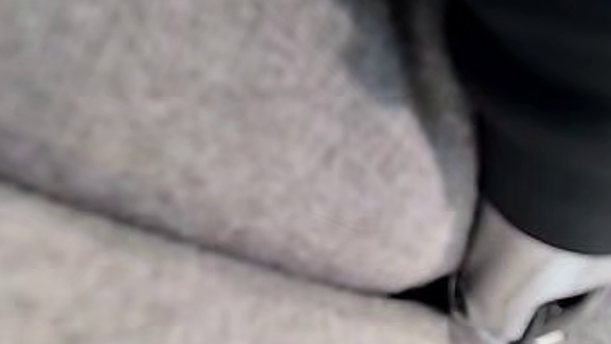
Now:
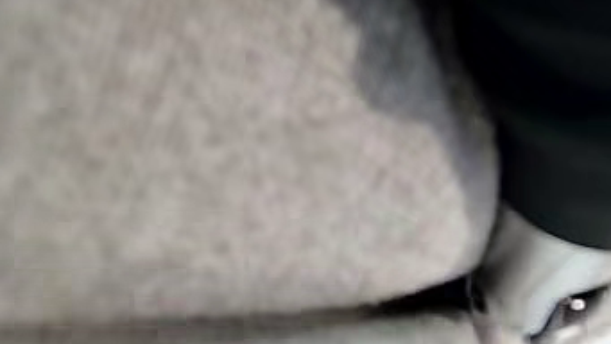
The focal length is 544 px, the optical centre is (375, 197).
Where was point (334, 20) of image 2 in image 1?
moved
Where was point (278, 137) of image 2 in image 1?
moved
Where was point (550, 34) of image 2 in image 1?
on the gripper
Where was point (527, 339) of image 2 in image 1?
on the gripper
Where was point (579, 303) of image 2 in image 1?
on the gripper
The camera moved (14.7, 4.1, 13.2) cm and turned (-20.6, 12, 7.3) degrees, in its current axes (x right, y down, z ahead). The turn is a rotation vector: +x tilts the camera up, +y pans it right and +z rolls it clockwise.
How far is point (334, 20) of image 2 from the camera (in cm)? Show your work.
Same point in image 1: it moved, so can't triangulate
Estimated depth ≈ 6.0 cm
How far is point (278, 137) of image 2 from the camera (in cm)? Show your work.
Same point in image 1: it moved, so can't triangulate
Estimated depth ≈ 6.2 cm
